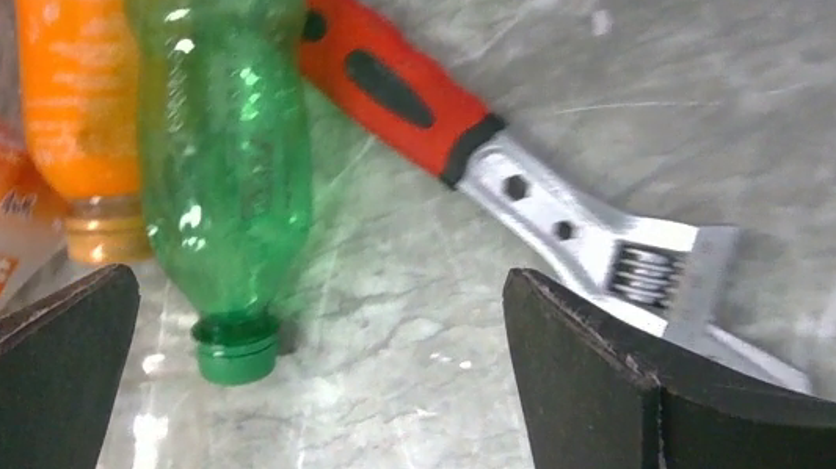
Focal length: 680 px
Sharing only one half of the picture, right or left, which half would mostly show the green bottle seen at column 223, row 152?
left
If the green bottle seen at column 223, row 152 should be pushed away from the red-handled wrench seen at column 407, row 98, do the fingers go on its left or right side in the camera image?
right
